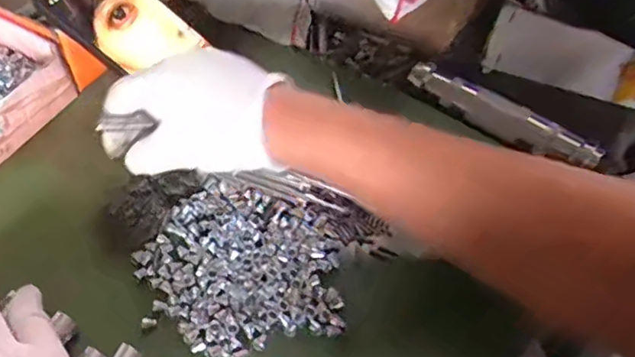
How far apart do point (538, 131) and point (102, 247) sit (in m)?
0.317

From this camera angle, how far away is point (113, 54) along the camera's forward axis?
427mm

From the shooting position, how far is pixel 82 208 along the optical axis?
1.321ft

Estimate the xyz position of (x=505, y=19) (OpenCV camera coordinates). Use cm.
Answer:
(13.4, -11.7, 46.9)

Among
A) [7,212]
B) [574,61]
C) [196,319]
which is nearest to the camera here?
[196,319]

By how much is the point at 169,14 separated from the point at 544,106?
0.311 m

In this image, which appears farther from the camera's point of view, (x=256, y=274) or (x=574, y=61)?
(x=574, y=61)

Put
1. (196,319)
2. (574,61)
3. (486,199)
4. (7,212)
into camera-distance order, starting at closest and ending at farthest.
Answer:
1. (486,199)
2. (196,319)
3. (7,212)
4. (574,61)

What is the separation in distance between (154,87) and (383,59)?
0.228 m

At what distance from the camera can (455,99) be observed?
18.54 inches

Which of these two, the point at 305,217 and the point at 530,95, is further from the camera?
the point at 530,95

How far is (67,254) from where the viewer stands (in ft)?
1.263

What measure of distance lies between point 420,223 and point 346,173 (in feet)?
0.154

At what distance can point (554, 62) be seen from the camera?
1.611 ft

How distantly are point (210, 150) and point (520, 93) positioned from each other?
295mm

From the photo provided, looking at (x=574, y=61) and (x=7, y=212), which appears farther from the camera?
(x=574, y=61)

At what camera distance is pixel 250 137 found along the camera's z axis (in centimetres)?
31.8

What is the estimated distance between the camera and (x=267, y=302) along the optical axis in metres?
0.370

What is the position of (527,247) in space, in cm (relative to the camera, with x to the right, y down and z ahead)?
(10.0, 3.4, 31.6)

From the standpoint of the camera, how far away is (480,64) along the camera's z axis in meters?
0.511

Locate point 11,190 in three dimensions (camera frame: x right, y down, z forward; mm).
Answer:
(-229, 9, 410)

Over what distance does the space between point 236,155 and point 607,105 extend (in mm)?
320

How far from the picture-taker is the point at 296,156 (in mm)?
328
